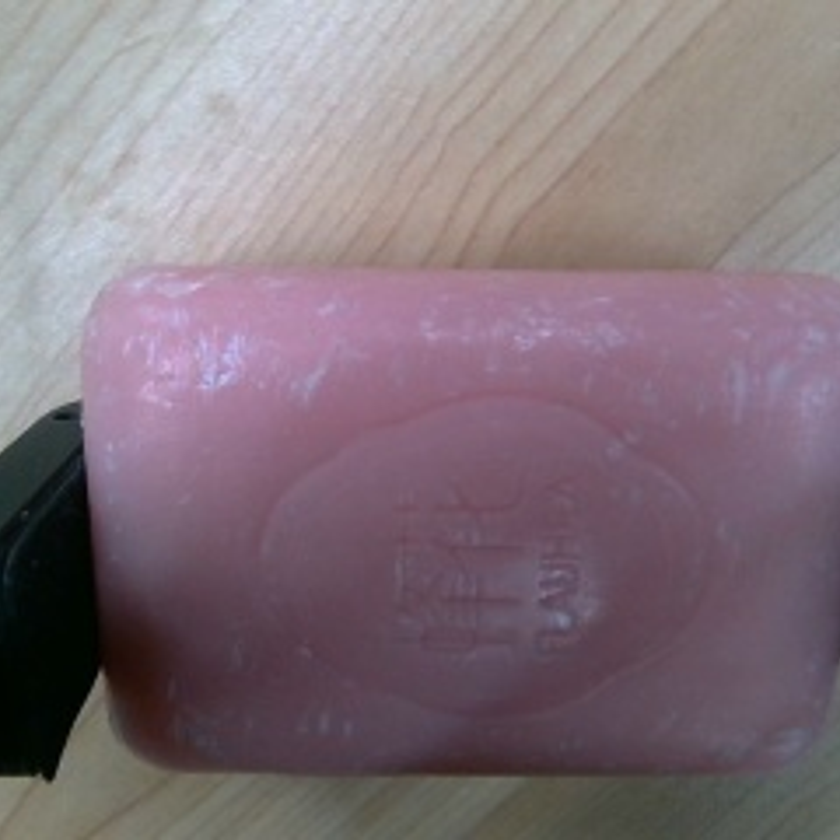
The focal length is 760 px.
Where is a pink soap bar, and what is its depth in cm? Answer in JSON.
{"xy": [477, 491], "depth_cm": 6.3}
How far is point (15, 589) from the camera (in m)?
0.065
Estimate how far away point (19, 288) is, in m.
0.096
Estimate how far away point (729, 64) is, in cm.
8.9
